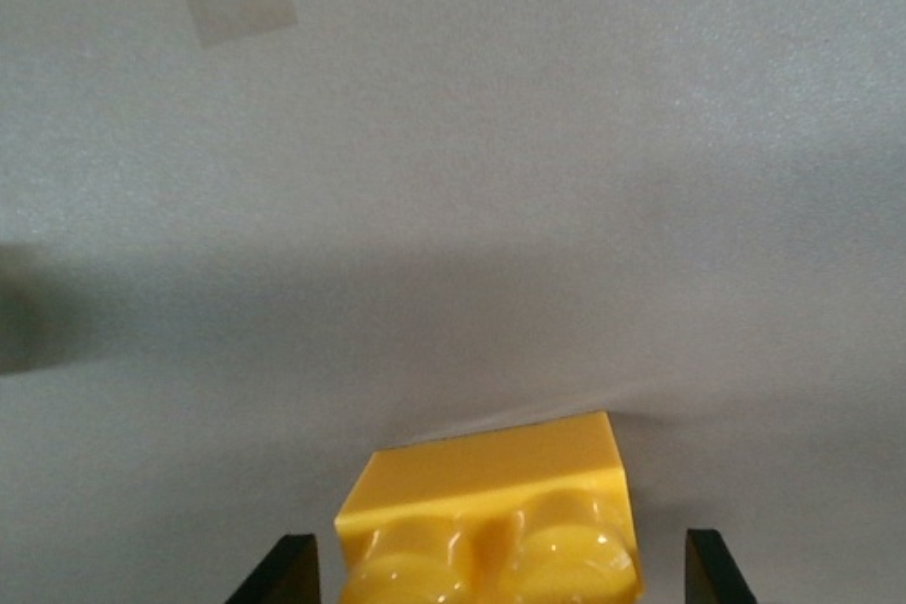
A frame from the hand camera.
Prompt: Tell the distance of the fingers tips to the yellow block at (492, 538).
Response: Approx. 0.026 m.

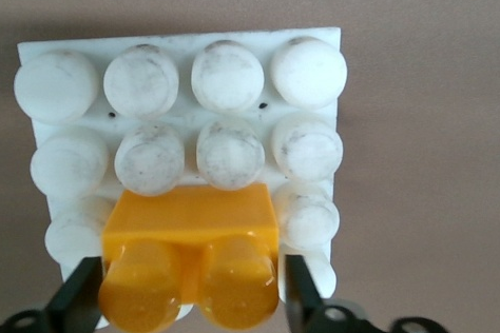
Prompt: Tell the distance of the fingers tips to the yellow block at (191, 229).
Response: Approx. 0.035 m.

